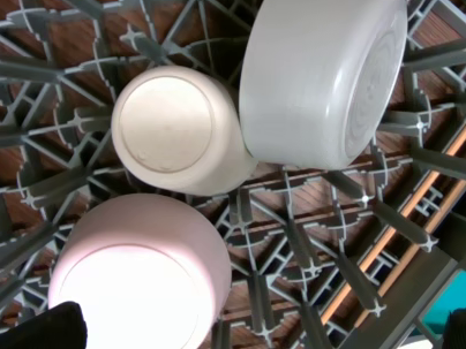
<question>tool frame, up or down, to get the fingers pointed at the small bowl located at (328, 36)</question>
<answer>up</answer>
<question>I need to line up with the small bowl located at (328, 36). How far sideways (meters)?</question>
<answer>right: 0.027</answer>
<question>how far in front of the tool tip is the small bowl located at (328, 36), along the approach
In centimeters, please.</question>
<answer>10.3</answer>
